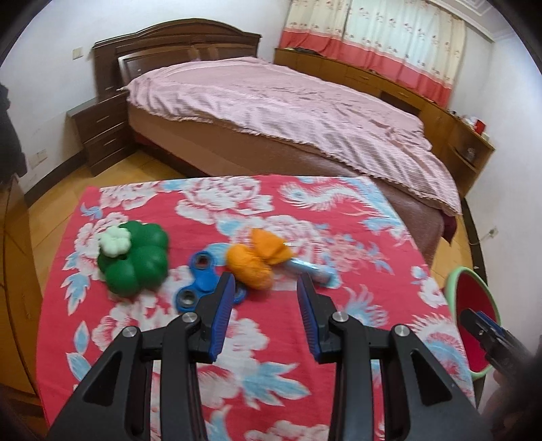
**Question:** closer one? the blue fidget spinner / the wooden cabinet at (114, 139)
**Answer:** The blue fidget spinner.

